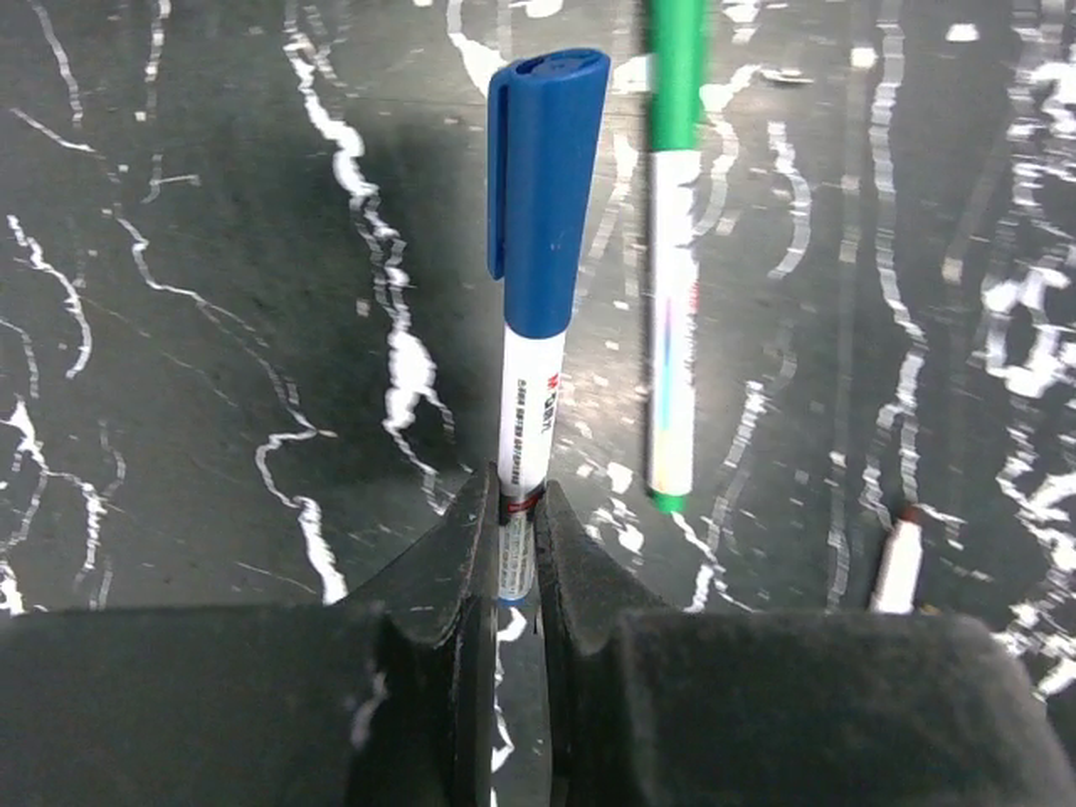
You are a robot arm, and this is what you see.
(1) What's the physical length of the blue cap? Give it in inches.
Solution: 1.6 in
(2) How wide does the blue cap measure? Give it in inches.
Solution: 0.6 in
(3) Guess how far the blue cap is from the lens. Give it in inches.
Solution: 3.0 in
